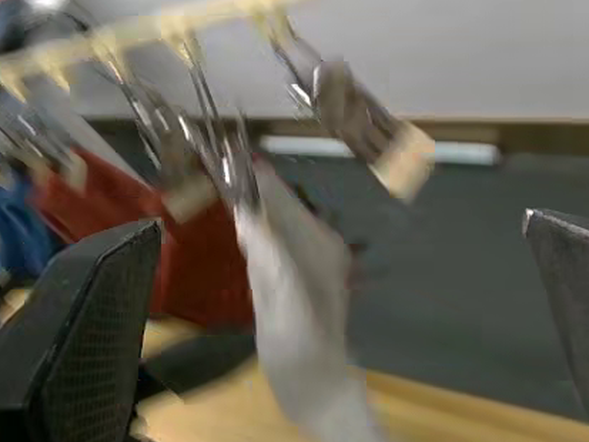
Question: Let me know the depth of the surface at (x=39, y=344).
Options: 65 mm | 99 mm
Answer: 65 mm

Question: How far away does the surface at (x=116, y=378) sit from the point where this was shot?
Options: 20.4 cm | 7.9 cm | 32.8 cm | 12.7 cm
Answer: 7.9 cm

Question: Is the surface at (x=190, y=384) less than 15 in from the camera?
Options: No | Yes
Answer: Yes

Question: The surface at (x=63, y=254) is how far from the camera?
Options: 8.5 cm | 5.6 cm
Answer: 8.5 cm

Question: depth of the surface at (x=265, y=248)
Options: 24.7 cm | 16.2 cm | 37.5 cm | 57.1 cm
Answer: 16.2 cm

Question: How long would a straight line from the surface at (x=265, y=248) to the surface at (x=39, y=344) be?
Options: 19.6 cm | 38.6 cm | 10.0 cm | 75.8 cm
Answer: 10.0 cm

